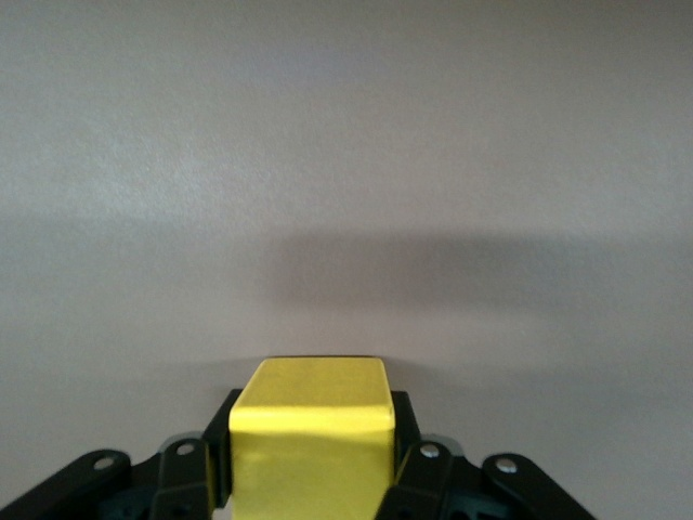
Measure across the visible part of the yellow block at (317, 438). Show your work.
True size ≈ 4.8 cm
Endpoints: (231, 438), (393, 438)
Size in the image = 393 - 231 = 162 px
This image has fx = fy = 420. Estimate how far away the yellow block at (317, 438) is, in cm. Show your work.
Depth = focal length × true size / size in the image = 420 × 4.8 / 162 = 12.4 cm
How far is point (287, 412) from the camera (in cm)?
12.5
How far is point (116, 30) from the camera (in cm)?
15.5
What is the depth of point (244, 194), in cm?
16.2
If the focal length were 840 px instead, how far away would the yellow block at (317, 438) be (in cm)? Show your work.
Depth = focal length × true size / size in the image = 840 × 4.8 / 162 = 24.9 cm
